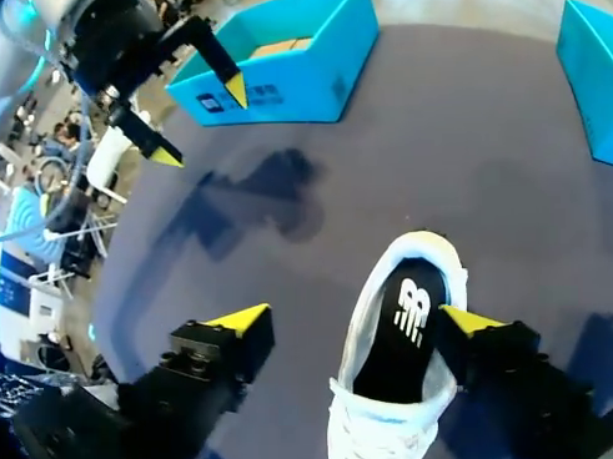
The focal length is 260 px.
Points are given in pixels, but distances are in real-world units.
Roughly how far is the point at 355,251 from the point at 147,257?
0.439 meters

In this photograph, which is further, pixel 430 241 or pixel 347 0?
pixel 347 0

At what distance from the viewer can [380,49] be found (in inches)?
16.63

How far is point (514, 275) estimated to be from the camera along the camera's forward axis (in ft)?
0.712

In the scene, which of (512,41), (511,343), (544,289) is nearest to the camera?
(511,343)

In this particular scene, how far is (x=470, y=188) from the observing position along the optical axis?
0.270 meters

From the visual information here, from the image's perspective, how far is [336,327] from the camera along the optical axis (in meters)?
0.286

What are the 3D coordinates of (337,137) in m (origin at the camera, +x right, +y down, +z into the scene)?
(0.044, -0.138, 0.378)

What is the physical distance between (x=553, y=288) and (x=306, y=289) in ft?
0.974

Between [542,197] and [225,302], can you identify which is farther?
[225,302]

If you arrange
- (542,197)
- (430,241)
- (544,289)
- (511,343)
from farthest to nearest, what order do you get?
(542,197) → (544,289) → (430,241) → (511,343)

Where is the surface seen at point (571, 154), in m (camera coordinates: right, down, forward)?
(0.358, -0.101, 0.211)

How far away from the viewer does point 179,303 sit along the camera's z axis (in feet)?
1.325

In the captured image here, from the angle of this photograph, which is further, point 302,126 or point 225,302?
point 302,126

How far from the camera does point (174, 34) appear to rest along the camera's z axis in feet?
0.498

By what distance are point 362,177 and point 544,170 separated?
254mm

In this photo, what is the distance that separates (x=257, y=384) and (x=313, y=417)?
0.277 feet

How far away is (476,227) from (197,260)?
16.19 inches

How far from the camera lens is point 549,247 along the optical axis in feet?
0.667

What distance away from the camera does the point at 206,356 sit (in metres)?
0.072

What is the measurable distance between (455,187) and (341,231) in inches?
5.98

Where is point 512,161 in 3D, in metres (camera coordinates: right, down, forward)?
(0.261, -0.086, 0.252)

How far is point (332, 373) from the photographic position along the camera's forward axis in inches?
10.60
